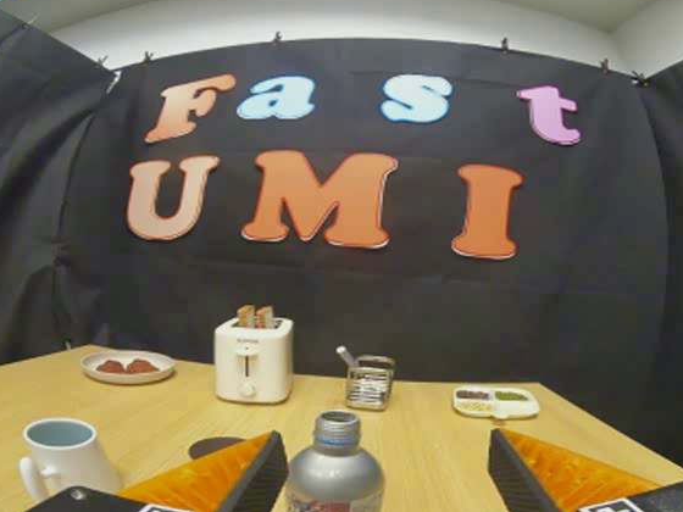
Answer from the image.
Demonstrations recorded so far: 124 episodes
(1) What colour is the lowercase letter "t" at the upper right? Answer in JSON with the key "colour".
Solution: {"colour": "pink-purple"}
(2) Camera-to-pale ceramic mug @ (66, 458) range?
Solution: about 228 mm
(3) Find the depth of pixel (311, 284).
Solution: about 963 mm
(4) Distance of the silver metal bottle @ (334, 490) from the lens?
Solution: about 218 mm
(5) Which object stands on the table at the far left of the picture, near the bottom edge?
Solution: It is a mug with a handle.
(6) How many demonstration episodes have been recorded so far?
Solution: So far, 124 episodes have been recorded.
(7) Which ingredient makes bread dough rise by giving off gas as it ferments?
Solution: Yeast makes bread dough rise.
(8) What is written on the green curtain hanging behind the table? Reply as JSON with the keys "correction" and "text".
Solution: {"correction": "The curtain is black, not green.", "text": "Fast UMI"}
